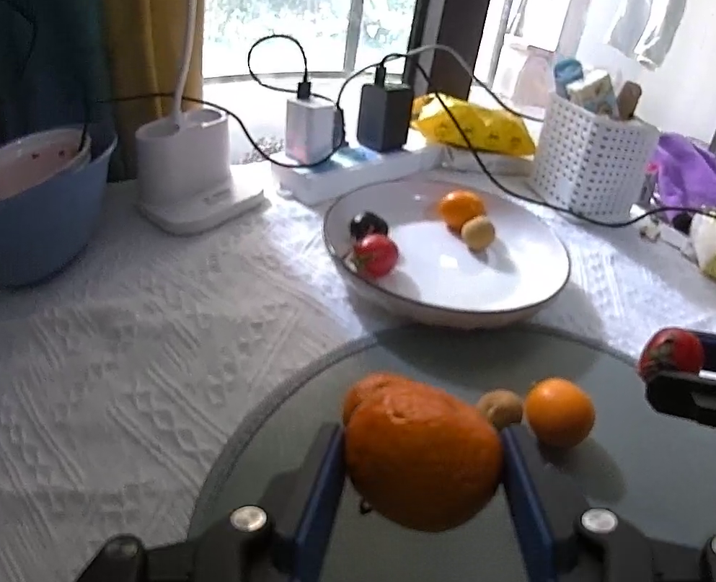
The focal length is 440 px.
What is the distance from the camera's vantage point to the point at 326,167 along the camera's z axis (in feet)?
1.255

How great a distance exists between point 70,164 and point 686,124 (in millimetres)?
2001

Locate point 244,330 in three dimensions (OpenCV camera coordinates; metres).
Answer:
(-0.067, 0.022, 0.254)

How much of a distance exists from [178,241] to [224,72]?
1.723 metres

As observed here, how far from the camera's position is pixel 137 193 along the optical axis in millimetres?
382

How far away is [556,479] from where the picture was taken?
83mm

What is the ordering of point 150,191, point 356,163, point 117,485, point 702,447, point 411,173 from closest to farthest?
point 117,485 < point 702,447 < point 150,191 < point 356,163 < point 411,173

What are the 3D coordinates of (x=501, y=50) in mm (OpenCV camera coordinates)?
(677, -1235, 1922)

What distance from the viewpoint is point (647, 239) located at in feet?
1.281

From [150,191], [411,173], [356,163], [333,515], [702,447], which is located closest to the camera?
[333,515]

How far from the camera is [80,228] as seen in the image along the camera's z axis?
0.894 ft

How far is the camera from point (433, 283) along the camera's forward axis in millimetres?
293

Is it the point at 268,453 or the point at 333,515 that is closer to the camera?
the point at 333,515

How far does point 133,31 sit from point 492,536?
0.436m

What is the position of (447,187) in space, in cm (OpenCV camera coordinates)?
(7.5, -8.9, 36.8)

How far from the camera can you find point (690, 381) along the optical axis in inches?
5.03

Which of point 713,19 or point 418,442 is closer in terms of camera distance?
point 418,442

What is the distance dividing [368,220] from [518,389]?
0.504ft

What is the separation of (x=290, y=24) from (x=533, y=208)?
1721 mm

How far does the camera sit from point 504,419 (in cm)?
19.2

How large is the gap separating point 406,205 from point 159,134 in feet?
0.729

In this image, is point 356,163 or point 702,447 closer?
point 702,447

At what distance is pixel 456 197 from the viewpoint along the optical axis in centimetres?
34.0
